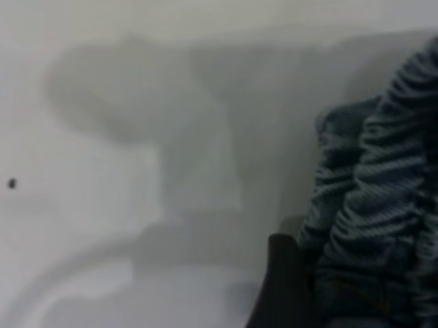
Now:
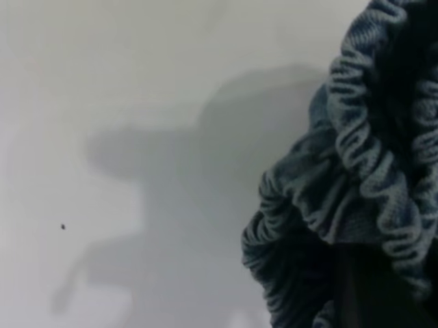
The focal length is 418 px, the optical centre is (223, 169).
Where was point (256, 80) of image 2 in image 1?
out of view
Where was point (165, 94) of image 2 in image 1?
out of view
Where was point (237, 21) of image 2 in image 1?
out of view
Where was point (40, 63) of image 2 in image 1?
out of view
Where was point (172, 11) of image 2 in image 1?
out of view
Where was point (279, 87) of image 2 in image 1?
out of view
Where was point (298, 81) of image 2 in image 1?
out of view
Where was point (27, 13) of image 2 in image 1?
out of view
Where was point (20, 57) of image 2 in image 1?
out of view
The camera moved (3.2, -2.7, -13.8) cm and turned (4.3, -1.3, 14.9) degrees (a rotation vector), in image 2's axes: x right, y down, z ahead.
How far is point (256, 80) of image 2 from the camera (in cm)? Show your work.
In image 1: out of view, so can't triangulate
Depth: about 25.1 cm
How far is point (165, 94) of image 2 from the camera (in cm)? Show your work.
In image 1: out of view, so can't triangulate
Depth: about 24.7 cm
